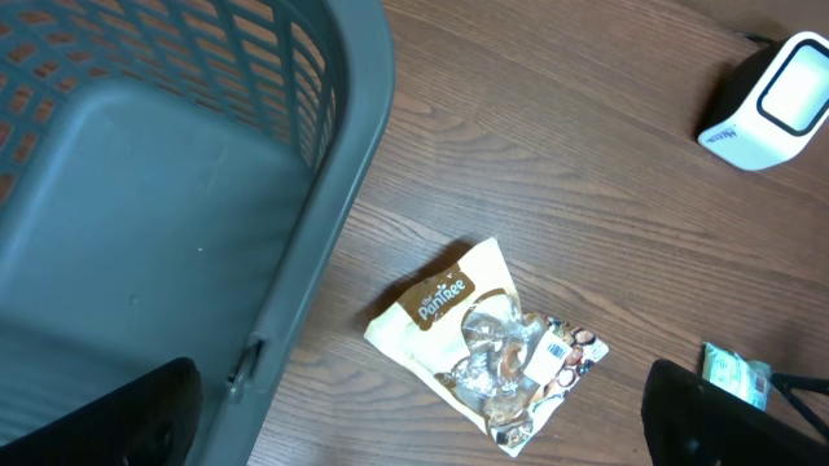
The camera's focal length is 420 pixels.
Check the distance from my fingertips to the packet at pixel (499, 357).
1: 342 millimeters 2: 234 millimeters

1

